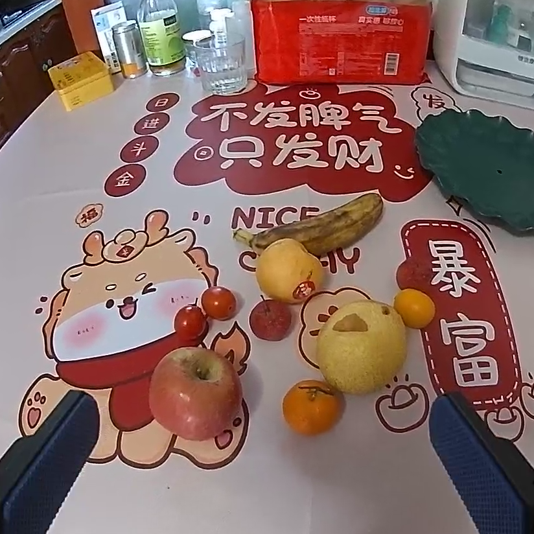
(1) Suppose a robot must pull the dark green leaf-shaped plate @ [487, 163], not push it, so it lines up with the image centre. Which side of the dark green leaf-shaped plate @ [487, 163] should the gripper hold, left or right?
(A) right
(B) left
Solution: (B)
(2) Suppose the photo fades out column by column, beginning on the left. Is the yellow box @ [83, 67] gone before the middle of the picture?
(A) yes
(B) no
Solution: (A)
